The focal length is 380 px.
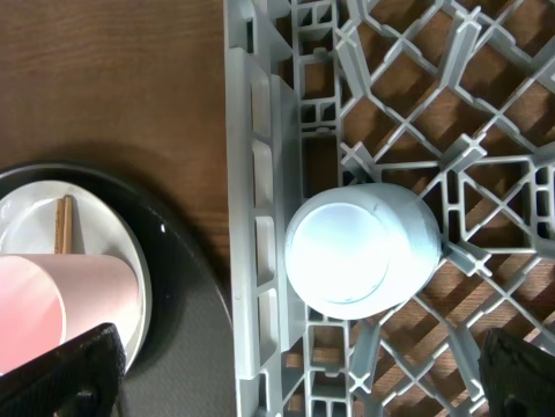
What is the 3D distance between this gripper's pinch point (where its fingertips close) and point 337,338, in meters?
0.180

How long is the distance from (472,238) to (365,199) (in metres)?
0.115

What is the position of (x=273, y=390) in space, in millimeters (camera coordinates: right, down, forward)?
(-2, 96, 198)

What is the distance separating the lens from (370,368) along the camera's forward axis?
17.4 centimetres

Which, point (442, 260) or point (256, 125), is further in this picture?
point (442, 260)

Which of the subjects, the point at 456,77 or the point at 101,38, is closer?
the point at 456,77

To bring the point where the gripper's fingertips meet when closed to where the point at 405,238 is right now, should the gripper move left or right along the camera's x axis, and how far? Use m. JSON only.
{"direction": "right", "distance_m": 0.047}

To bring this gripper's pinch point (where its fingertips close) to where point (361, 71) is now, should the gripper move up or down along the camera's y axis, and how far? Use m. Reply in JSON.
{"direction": "up", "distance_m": 0.111}

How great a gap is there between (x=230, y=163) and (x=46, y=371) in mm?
122

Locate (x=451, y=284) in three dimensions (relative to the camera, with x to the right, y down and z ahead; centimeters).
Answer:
(11.4, 4.9, 23.8)

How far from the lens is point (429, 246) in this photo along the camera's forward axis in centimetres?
18.1

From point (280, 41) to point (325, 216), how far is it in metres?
0.130

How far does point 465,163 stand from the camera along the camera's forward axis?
0.629 ft

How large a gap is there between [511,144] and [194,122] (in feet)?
0.747

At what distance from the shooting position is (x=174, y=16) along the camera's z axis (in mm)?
313

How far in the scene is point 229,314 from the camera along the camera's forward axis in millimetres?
274

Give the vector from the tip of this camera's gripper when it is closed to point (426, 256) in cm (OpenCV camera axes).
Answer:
(6.5, -1.2, 7.8)

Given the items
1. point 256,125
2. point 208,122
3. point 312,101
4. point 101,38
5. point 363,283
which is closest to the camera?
point 363,283

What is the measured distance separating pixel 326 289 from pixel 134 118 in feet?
0.793

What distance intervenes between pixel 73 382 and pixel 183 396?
25.1 cm

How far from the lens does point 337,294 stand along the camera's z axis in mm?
158

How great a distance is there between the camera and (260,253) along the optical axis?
0.687 ft

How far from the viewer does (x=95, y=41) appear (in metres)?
0.337

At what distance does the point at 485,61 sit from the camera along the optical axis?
23.1 centimetres

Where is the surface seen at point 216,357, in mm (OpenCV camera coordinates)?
(-46, 114, 290)

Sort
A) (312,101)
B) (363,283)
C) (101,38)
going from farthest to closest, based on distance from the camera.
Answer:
1. (101,38)
2. (312,101)
3. (363,283)

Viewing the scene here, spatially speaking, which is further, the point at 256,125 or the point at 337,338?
the point at 337,338
